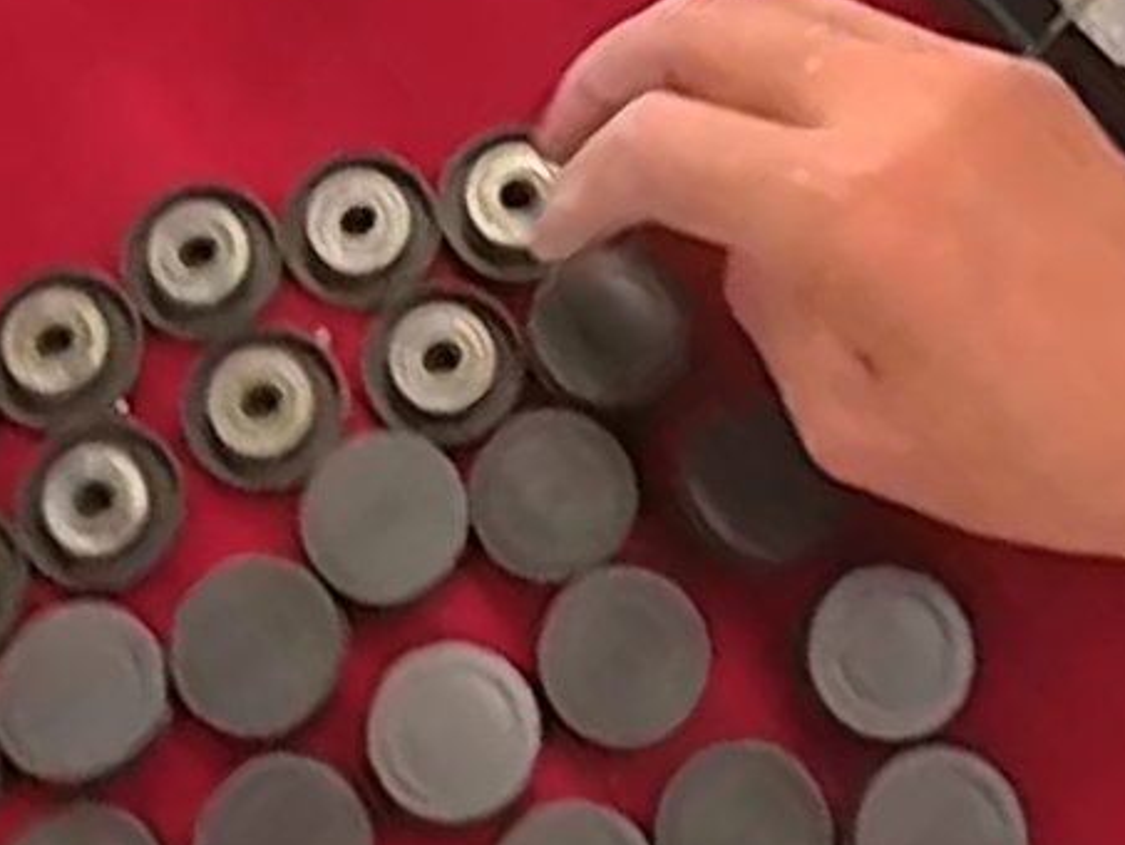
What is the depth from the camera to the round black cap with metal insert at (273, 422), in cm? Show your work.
Edge pixels: (182, 414), (345, 414)
Real size parallel to the image plane ~ 3.3 cm
Size in the image = 345 - 182 = 163 px
Focal length ~ 1870 px
Distance from the camera = focal length * real size / size in the image = 1870 * 3.3 / 163 = 37.9 cm
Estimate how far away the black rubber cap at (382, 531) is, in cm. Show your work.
Edge pixels: (382, 429), (382, 611)
Real size parallel to the image plane ~ 3.6 cm
Size in the image = 611 - 429 = 182 px
Distance from the camera = focal length * real size / size in the image = 1870 * 3.6 / 182 = 37.0 cm
